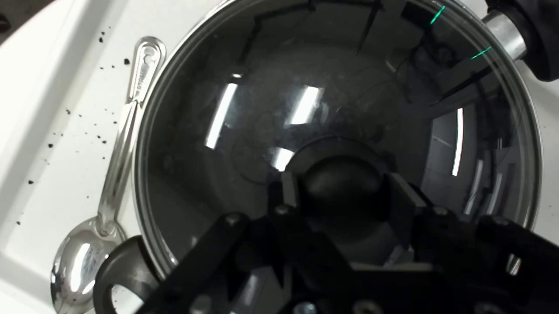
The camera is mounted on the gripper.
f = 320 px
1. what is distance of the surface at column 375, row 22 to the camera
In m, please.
Approx. 0.190 m.
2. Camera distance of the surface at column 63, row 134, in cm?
Approx. 31.0 cm.
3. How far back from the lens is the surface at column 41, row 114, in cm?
Approx. 29.3 cm.
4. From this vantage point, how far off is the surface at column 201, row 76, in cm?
Approx. 20.3 cm.
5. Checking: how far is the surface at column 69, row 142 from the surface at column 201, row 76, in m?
Approx. 0.192 m.
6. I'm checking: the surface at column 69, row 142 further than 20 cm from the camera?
Yes.
